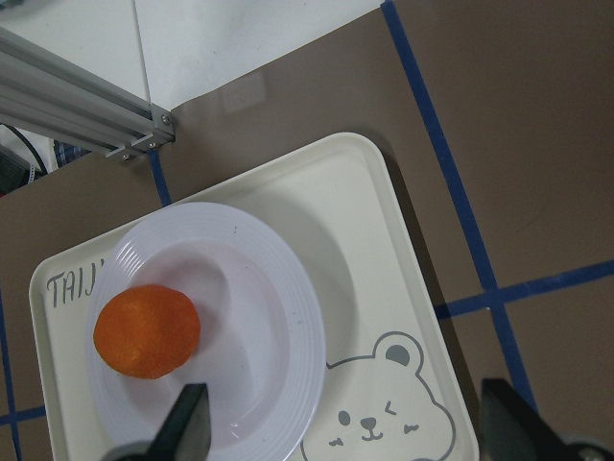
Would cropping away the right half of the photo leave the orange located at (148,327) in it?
yes

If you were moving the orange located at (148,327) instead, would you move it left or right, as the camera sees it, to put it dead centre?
right

